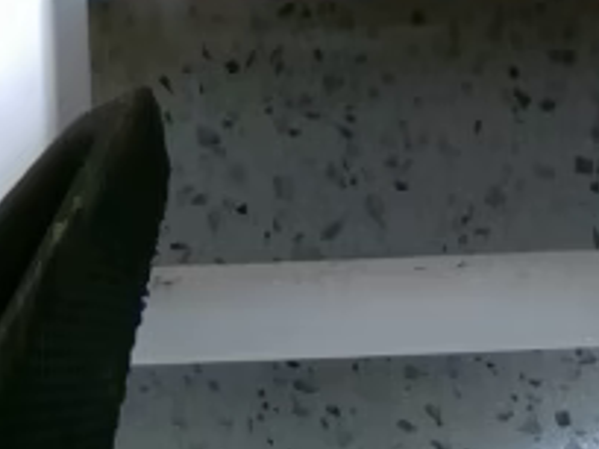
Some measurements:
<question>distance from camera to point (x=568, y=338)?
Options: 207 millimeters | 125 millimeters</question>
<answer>125 millimeters</answer>
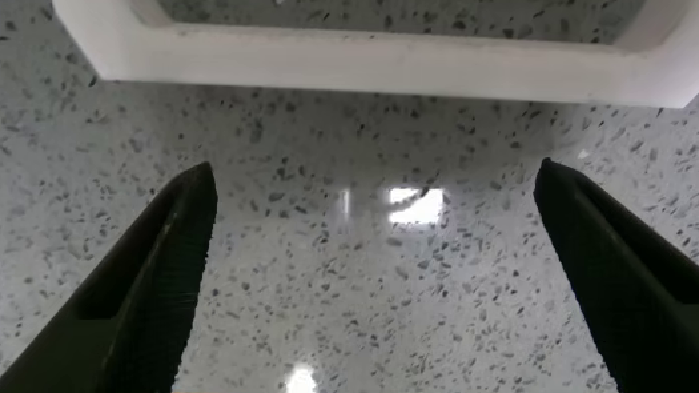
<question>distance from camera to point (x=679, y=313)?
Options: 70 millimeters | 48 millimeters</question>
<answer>70 millimeters</answer>
